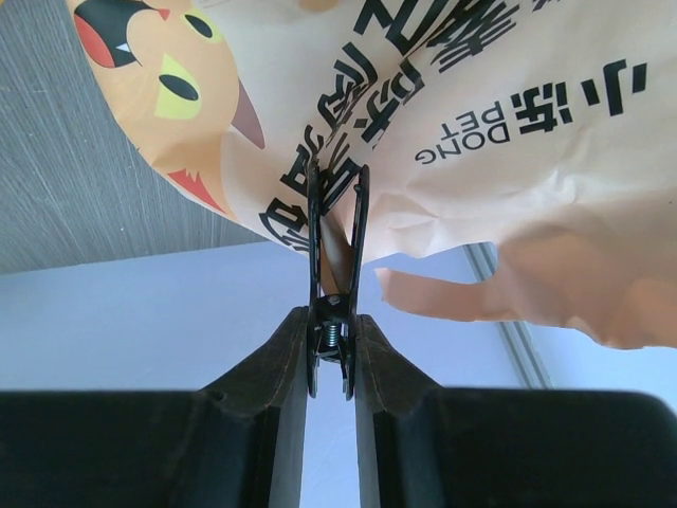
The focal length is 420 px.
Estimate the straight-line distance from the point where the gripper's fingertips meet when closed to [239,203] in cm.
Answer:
5.5

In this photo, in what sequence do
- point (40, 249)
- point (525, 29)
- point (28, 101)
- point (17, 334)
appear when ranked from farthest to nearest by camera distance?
1. point (17, 334)
2. point (40, 249)
3. point (28, 101)
4. point (525, 29)

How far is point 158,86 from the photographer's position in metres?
0.143

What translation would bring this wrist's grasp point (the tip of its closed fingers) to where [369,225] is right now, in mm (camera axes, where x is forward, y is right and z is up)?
(12, 14, 29)

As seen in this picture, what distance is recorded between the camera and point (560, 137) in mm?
123

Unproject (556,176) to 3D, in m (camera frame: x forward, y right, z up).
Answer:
(0.128, 0.068, 0.024)

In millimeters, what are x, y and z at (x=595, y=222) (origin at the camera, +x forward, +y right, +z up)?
(129, 80, 10)

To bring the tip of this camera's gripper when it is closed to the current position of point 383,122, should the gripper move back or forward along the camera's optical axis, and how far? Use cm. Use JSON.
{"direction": "back", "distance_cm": 2.2}

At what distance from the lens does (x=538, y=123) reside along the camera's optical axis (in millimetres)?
124

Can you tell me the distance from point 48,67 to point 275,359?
262 mm

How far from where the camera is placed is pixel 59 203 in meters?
0.360

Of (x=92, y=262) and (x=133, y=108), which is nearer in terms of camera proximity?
(x=133, y=108)

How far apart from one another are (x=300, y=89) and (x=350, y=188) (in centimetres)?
3.8

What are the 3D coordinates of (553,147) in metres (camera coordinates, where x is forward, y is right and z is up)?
(0.125, 0.065, 0.032)

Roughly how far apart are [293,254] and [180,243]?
0.529 feet

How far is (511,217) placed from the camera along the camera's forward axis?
0.143m

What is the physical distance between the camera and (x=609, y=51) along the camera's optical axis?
4.17 inches

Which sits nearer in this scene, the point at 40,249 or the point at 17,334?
the point at 40,249

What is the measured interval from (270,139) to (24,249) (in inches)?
15.25

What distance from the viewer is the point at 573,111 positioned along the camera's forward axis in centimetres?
11.8

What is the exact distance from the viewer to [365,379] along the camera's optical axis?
7.5cm

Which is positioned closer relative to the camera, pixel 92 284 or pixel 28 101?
pixel 28 101

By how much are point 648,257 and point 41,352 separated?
559 mm

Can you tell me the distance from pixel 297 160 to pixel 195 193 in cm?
4.5

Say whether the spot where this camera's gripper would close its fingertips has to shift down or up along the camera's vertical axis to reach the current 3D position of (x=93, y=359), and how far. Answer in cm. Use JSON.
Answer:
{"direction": "down", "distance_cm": 10.4}

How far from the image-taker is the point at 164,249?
49.2 centimetres

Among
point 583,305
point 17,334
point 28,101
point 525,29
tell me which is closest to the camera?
point 525,29
